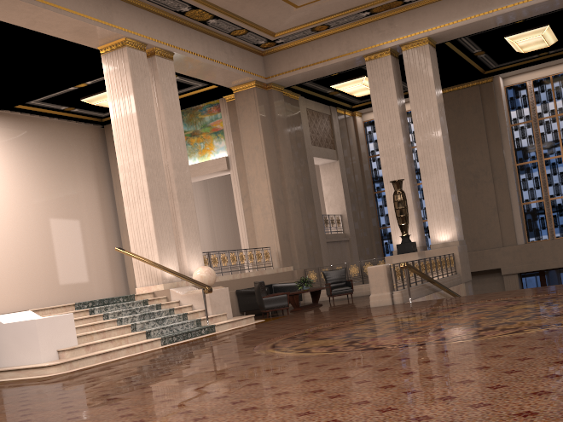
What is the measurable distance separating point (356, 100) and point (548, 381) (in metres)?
22.5

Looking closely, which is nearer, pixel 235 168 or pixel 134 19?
pixel 134 19

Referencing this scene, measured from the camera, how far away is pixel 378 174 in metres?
28.2

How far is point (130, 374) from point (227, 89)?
14.0m

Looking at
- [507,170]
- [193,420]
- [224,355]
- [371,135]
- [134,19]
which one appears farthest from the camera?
[371,135]

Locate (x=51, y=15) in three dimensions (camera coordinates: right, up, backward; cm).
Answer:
(-431, 364, -1432)

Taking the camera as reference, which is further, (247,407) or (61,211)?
(61,211)

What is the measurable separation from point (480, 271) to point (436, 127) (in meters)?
8.16

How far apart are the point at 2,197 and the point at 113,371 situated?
11592 mm

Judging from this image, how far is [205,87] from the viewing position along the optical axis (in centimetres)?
2178

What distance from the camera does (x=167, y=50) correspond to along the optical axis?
17.5m

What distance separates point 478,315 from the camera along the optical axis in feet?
33.0

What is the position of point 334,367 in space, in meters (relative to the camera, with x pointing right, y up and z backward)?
(0.49, -1.45, -6.85)

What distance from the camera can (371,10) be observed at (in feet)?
65.2

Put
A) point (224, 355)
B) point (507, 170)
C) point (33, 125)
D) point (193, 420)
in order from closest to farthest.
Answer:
point (193, 420) < point (224, 355) < point (33, 125) < point (507, 170)

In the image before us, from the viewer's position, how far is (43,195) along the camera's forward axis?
21.0 meters

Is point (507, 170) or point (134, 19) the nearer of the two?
point (134, 19)

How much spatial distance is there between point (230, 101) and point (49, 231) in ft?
21.2

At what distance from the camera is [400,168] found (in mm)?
20197

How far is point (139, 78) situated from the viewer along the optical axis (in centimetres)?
1643

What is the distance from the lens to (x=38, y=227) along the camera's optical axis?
67.7 ft

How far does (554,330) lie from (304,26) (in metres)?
14.5

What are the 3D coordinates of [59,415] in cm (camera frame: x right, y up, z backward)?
(-194, -178, -635)
